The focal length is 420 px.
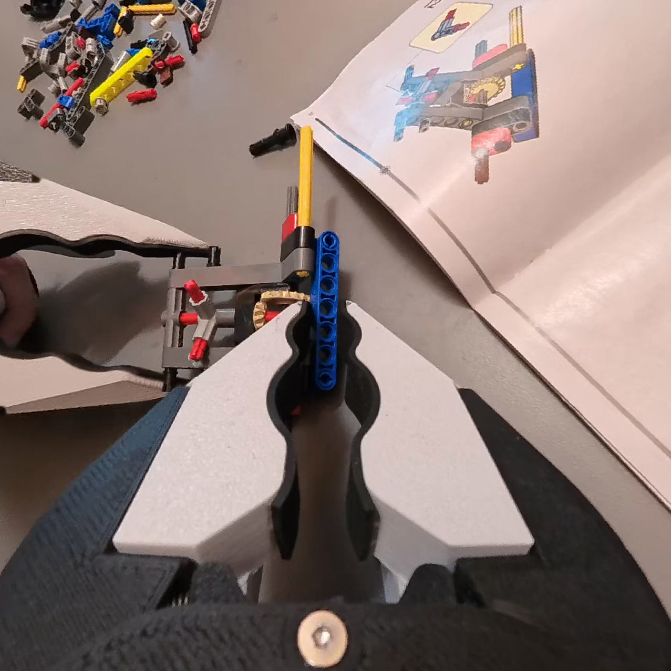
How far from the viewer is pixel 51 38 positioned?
0.343 m

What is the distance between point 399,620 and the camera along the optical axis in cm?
5.1

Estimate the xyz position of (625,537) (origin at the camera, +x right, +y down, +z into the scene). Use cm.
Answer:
(7.2, 5.0, 10.7)

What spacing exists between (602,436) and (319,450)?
8.4 cm

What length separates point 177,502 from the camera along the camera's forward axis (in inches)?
2.68

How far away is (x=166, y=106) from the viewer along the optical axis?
255 millimetres

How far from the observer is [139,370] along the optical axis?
16.5 cm

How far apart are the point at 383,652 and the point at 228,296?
15.3cm

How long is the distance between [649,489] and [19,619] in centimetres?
13.1

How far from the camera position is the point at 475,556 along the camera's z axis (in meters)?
0.063

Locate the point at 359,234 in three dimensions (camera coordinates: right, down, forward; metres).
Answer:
(0.009, -0.040, 0.168)

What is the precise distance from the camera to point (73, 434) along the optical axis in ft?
0.665

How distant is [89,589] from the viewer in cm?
5.6

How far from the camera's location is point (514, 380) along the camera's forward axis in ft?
0.421

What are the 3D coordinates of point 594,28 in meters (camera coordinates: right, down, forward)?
(0.076, -0.090, 0.129)

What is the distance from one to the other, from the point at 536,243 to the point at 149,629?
0.442 feet

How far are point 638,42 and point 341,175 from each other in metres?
0.102
